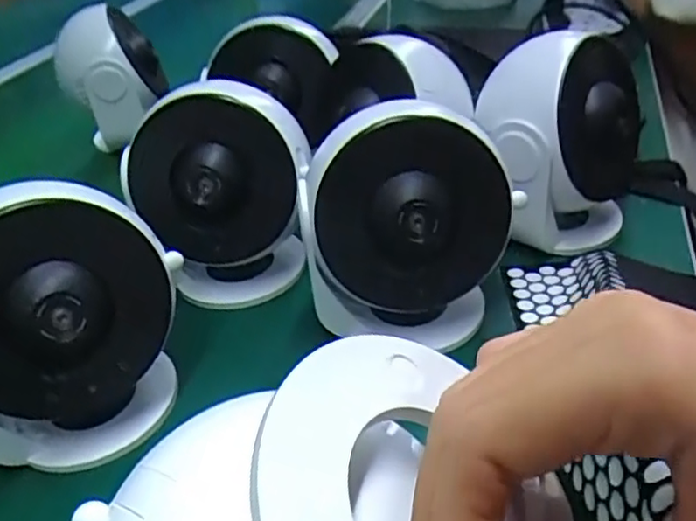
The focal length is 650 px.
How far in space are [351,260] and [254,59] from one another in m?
0.22

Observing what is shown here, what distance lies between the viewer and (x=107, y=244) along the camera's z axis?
11.56 inches

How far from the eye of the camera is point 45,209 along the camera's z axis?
0.918 feet

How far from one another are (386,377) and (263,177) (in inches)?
8.80

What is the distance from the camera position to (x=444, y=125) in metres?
0.31

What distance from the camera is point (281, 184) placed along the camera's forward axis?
1.191 ft

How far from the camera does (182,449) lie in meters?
0.18

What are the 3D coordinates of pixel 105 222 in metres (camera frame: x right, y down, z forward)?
(-0.108, -0.017, 0.291)

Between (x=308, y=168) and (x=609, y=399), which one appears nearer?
(x=609, y=399)

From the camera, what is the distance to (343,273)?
0.33 m

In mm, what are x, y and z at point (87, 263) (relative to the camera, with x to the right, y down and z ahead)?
(-117, 1, 293)

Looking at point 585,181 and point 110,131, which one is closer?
point 585,181

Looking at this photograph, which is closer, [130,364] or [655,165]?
[130,364]

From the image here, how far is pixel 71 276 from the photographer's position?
0.28 m

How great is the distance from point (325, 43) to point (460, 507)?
0.41 m

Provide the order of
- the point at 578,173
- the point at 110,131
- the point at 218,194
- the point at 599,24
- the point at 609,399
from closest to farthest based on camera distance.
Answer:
1. the point at 609,399
2. the point at 218,194
3. the point at 578,173
4. the point at 110,131
5. the point at 599,24

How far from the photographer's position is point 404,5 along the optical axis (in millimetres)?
972

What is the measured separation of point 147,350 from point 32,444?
0.232ft

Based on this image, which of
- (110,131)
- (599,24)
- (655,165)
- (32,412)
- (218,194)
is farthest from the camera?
(599,24)

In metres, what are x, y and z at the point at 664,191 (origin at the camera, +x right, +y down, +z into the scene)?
(0.227, -0.050, 0.468)

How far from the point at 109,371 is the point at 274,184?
0.13 m

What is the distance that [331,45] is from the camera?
47.5 centimetres

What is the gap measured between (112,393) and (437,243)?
16.8 centimetres
